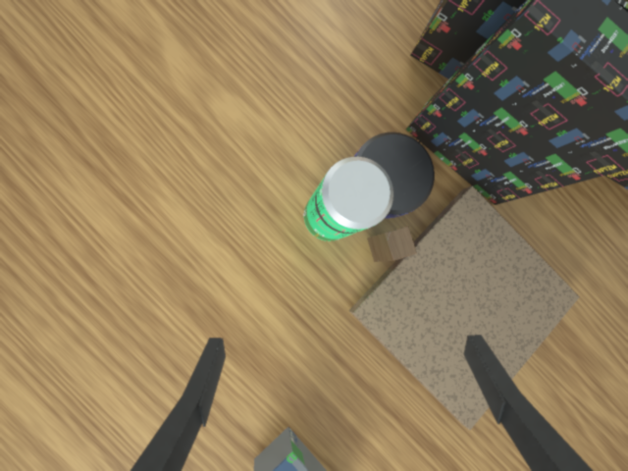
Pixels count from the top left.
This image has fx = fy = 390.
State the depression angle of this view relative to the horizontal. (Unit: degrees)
81

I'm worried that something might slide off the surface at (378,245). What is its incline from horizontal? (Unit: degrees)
90

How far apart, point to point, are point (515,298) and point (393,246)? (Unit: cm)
16.0

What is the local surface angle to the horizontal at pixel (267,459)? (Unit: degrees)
90

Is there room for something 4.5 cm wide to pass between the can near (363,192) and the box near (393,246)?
No

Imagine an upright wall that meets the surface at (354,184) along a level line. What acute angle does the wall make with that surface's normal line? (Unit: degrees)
0

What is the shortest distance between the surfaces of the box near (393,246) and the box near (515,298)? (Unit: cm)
0.5

